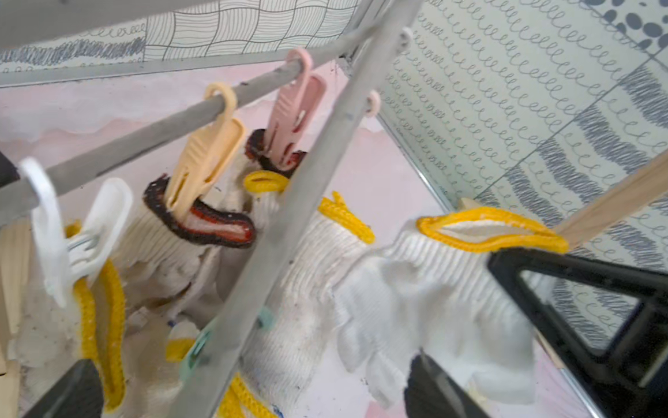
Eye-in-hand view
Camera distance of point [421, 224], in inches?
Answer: approximately 9.1 inches
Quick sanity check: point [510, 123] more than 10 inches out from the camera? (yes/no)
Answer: yes
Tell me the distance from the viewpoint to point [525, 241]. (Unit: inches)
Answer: approximately 9.0 inches
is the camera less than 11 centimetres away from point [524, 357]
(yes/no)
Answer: no
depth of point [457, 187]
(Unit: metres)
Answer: approximately 0.680 metres
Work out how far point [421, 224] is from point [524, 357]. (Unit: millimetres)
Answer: approximately 95 millimetres
